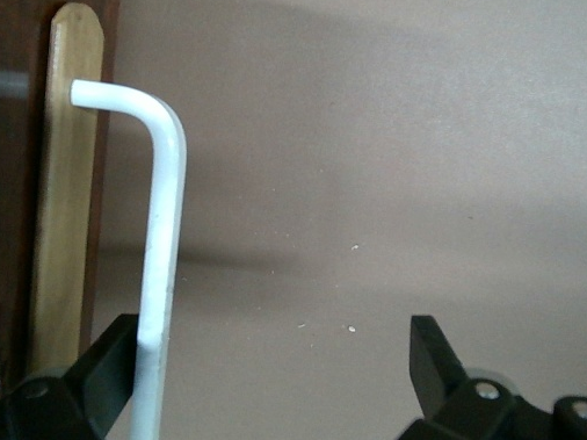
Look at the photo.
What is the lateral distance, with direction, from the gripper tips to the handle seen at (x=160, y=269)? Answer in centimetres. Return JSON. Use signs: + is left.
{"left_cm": 3.1}
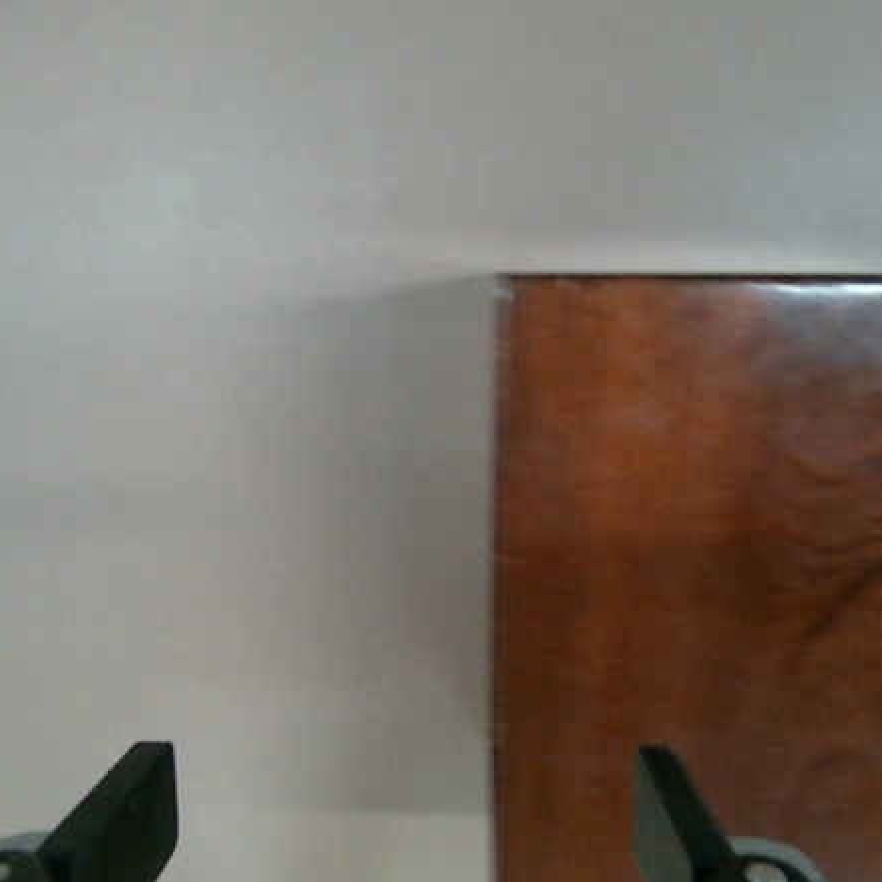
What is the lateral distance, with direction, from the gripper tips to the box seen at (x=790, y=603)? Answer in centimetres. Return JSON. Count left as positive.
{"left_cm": -15.1}
